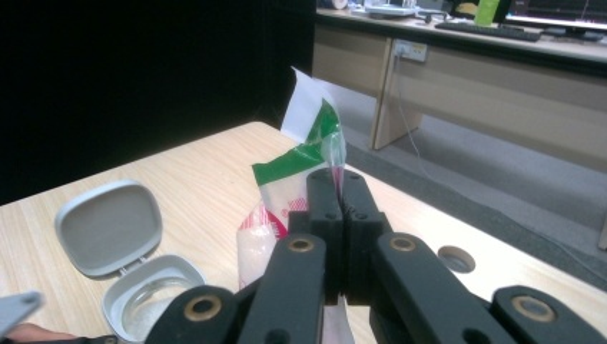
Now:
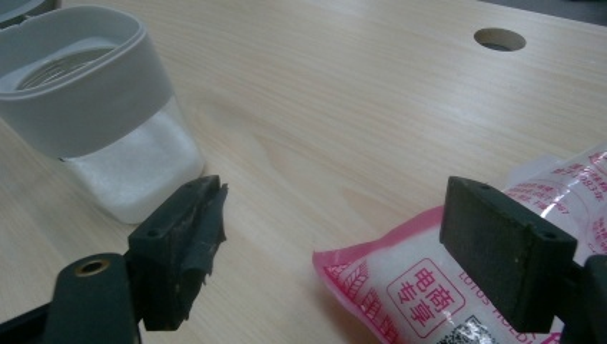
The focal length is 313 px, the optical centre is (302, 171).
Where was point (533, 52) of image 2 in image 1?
[478, 279]
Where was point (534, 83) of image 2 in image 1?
hidden
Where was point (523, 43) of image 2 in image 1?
[473, 267]
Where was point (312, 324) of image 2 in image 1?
out of view
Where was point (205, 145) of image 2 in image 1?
hidden
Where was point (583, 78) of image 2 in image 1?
hidden
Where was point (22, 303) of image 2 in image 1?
out of view
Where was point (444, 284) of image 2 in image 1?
out of view
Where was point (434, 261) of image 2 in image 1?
out of view
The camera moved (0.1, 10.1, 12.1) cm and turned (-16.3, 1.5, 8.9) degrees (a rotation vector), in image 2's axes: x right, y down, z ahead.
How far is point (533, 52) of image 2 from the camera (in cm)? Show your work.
Same point in image 1: (478, 279)
Lens distortion: small
With the camera's turn undone = (478, 279) rotated by (16.3, -1.5, -8.9) degrees = (467, 160)
Shift in y = 160 − 52 = 108 px
Pixels from centre = 160 − 171 = -11 px
Depth = (focal length × move down − pixels from centre × move ahead) ÷ shift = (313 × 10.1 − (-11) × 12.1) ÷ 108 = (3161.3 − (-133.1)) ÷ 108 = 3294.4 ÷ 108 = 30.5 cm
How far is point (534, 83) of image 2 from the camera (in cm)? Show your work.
Same point in image 1: hidden, so can't triangulate
Estimated depth ≈ 26.8 cm
